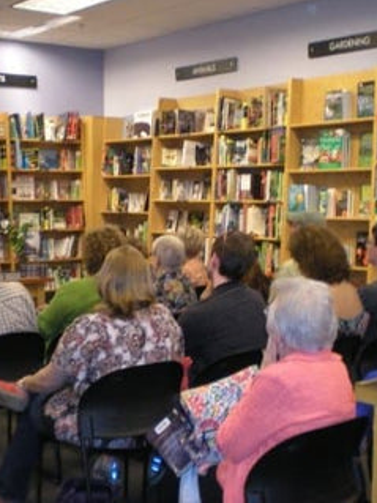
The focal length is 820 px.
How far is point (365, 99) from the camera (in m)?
6.654
